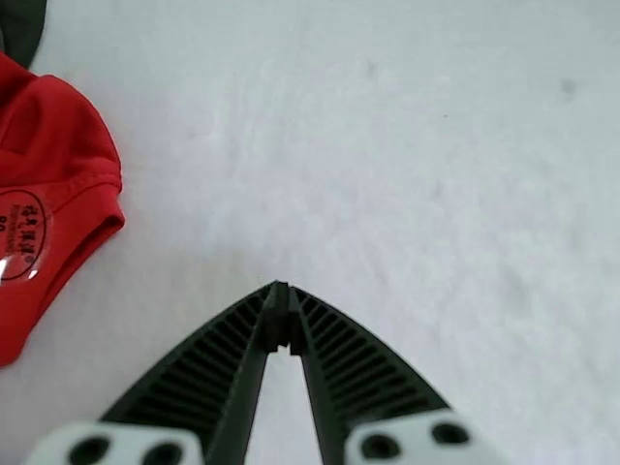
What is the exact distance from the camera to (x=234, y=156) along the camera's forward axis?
17.7cm

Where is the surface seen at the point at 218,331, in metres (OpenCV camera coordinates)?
(-0.022, 0.024, 0.106)

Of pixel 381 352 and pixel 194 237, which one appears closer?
pixel 381 352

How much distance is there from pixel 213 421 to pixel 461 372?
100 millimetres

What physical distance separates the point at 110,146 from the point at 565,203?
176 mm

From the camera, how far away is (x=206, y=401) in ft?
0.273

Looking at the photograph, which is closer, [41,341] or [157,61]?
[41,341]

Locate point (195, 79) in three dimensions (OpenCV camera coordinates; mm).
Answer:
(-49, -65, 188)

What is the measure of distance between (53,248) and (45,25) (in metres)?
0.114

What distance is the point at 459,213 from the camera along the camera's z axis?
165 mm

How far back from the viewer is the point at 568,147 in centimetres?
16.9

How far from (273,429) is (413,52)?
157mm

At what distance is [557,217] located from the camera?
16.2 centimetres

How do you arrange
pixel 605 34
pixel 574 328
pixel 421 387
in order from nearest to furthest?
pixel 421 387 → pixel 574 328 → pixel 605 34

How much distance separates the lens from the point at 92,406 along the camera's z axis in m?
0.154

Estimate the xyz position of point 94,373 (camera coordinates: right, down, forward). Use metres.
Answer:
(-0.077, 0.050, 0.157)

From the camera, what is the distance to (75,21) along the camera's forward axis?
0.653 feet

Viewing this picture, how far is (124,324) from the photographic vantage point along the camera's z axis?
0.528 feet

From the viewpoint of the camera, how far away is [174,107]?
18.5 centimetres

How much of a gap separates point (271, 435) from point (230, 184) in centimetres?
9.3

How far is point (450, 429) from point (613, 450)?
0.348ft

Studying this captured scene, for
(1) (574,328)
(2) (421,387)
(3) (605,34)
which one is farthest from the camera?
(3) (605,34)
